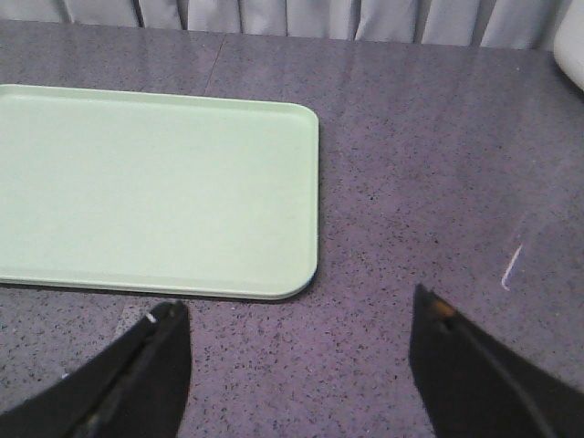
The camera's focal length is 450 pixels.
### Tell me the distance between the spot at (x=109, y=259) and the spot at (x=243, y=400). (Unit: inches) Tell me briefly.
The distance is about 5.9 inches.

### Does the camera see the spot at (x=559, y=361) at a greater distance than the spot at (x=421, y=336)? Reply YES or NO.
YES

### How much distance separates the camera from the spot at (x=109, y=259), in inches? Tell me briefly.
The depth is 13.4 inches.

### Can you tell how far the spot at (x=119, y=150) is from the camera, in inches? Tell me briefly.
I'd estimate 17.3 inches.

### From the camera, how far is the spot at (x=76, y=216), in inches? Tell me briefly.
Roughly 14.6 inches.

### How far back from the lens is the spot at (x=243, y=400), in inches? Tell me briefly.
Somewhere near 10.7 inches.

